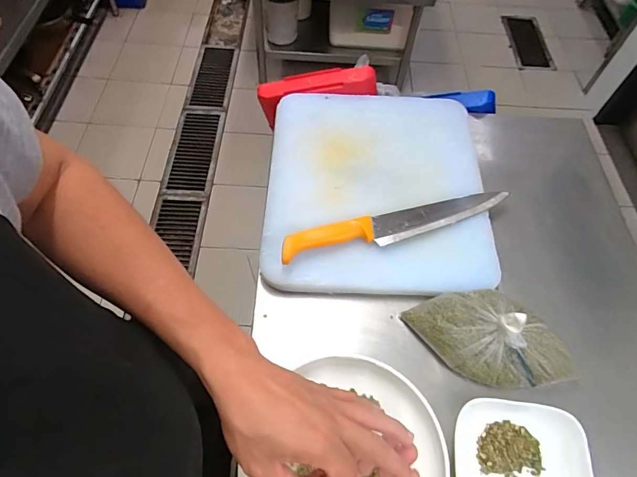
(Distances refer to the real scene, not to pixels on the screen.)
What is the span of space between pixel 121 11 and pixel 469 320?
8.332ft

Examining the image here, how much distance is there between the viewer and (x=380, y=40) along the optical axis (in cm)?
185.8

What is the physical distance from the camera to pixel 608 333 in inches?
23.22

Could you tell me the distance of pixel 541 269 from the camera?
0.63 m

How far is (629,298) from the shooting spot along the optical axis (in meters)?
0.60

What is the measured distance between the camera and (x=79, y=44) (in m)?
1.91

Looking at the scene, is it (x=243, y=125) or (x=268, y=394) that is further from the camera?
(x=243, y=125)

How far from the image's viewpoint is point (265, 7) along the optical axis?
1.82m

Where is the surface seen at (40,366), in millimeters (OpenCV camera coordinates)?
(-143, 66, 214)

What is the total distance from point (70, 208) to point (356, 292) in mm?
374

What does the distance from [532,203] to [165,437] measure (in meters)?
0.63

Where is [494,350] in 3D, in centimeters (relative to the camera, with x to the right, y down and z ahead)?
(22.0, 14.0, 51.8)

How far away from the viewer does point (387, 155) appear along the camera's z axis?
69.2 cm

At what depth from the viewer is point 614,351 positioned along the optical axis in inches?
22.92

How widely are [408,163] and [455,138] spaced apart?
117 mm

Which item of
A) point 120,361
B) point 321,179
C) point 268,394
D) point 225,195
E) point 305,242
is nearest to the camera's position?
point 120,361

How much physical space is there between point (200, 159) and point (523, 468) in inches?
66.80

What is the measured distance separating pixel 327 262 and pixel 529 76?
7.220 feet

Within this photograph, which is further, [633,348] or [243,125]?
[243,125]

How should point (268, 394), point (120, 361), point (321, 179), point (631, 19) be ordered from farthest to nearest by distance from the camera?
1. point (631, 19)
2. point (321, 179)
3. point (268, 394)
4. point (120, 361)

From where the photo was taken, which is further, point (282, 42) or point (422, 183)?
point (282, 42)

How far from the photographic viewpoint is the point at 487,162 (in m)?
0.74

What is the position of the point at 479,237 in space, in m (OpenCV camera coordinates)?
(0.236, -0.002, 0.606)
